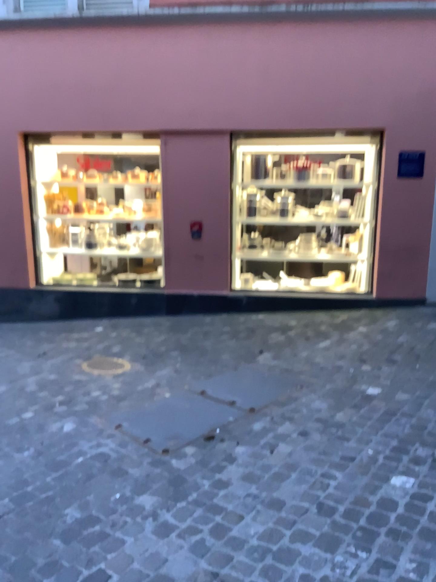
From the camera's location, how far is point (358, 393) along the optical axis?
131 inches

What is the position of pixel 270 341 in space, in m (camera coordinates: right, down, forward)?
(0.52, 0.56, 4.80)

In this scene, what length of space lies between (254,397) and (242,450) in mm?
769

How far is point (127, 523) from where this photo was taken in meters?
2.05

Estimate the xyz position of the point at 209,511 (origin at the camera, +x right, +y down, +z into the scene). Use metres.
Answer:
(-0.04, 0.97, 2.09)

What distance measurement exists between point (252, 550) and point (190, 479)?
60 centimetres

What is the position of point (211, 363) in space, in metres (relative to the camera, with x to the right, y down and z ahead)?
(-0.05, 0.68, 4.22)

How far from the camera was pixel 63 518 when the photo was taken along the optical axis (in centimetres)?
211

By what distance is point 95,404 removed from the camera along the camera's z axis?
134 inches

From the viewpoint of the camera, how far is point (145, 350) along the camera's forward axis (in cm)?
477

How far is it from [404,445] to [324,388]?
3.07ft

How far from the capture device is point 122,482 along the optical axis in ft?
7.78

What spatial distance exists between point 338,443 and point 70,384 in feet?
7.21

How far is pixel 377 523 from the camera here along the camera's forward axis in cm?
193

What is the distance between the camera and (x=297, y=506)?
2078 millimetres

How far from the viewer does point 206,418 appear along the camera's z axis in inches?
122
